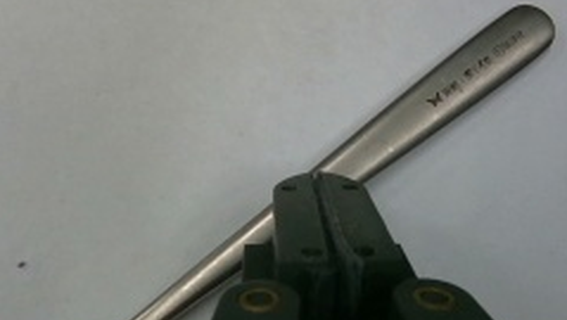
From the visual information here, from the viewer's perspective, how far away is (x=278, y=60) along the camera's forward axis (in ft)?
0.402

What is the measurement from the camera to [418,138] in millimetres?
117

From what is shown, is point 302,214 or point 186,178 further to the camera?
point 186,178

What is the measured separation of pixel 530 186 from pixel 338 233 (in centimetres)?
5.9

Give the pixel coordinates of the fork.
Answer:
[435,103]

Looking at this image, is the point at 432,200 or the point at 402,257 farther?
the point at 432,200

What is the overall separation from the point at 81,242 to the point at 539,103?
10.8 cm

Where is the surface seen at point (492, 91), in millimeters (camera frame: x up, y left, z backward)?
(16, -49, -122)

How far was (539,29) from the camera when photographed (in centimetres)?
12.2

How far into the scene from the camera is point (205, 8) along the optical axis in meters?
0.126

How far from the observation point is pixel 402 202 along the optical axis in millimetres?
114

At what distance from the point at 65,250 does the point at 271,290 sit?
0.061m

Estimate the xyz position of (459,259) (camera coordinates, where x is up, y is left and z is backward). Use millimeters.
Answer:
(-22, -38, -111)

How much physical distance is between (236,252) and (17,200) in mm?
50

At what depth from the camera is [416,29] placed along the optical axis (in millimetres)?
125

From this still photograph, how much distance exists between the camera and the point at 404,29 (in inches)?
4.93

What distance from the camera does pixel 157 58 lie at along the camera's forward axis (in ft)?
0.401
